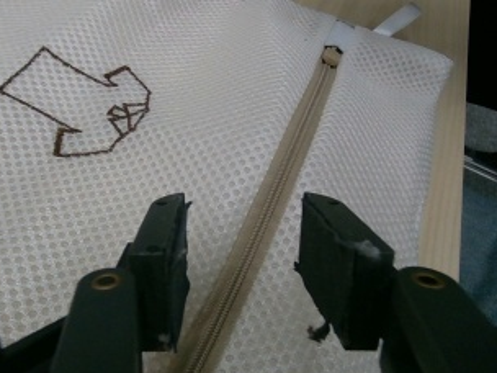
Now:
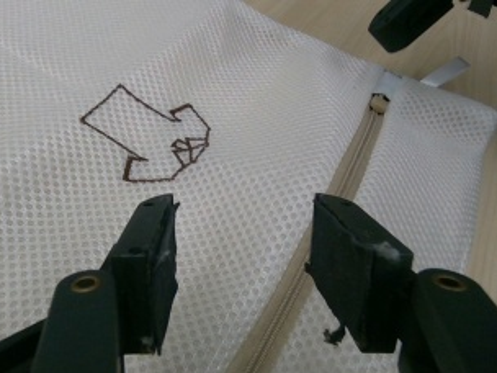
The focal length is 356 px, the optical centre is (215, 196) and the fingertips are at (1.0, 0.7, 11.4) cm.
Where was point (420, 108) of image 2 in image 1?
[374, 59]
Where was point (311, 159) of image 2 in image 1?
[259, 118]
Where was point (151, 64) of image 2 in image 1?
[79, 23]
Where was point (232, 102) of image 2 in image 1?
[175, 61]
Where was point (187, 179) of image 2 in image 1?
[126, 149]
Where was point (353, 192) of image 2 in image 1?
[305, 151]
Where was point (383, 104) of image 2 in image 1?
[336, 56]
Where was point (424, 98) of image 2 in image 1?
[377, 49]
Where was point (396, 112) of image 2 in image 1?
[349, 64]
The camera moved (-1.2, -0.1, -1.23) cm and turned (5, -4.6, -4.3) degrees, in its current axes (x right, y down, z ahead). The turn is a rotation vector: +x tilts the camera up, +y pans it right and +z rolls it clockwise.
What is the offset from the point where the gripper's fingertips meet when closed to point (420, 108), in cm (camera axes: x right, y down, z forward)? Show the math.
Same point in image 1: (374, 59)
Lens distortion: small
Corrected for the turn = (374, 59) rotated by (-5, 4.6, 4.3) degrees = (413, 102)
Parallax in x = 413 - 420 = -7 px, too small to triangulate
Depth ≈ 22.7 cm
Right of the camera = (x - centre x) × depth / focal length = (420 - 215) × 22.7 / 356 = 13.1 cm
Down from the camera = (y - centre y) × depth / focal length = (108 - 196) × 22.7 / 356 = -5.6 cm
From the fingertips = (right, down, depth) - fingertips = (13.1, -5.6, 22.7) - (1.0, 0.7, 11.4) = (12.1, -6.3, 11.3) cm
Would the fingertips close on that exact spot? no
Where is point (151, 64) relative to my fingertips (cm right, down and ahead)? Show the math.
Same point in image 1: (79, 23)
Lens distortion: small
Corrected for the turn = (79, 23) rotated by (-5, 4.6, 4.3) degrees = (126, 56)
Parallax in x = 126 - 151 = -25 px
Pixels from centre = 126 - 215 = -89 px
Depth = (focal length × move right - pixels from centre × move ahead) / parallax = (356 × (-1.2) - (-89) × (-1.23)) / (-25) = (-427.2 - 109.47) / (-25) = -536.67 / (-25) = 21.5 cm
Right of the camera = (x - centre x) × depth / focal length = (151 - 215) × 21.5 / 356 = -3.9 cm
Down from the camera = (y - centre y) × depth / focal length = (64 - 196) × 21.5 / 356 = -8.0 cm
From the fingertips = (right, down, depth) - fingertips = (-3.9, -8.0, 21.5) - (1.0, 0.7, 11.4) = (-4.9, -8.7, 10.1) cm
Would the fingertips close on that exact spot? no
